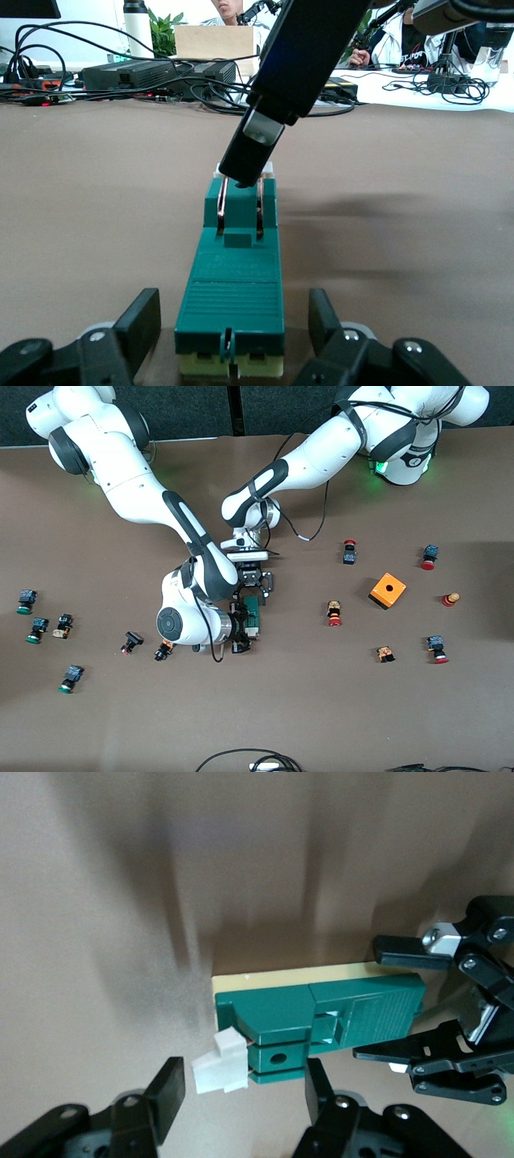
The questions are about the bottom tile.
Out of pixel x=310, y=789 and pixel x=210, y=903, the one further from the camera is pixel x=210, y=903.
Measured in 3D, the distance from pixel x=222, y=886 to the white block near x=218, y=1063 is eight centimetres.
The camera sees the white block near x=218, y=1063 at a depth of fifteen centimetres.
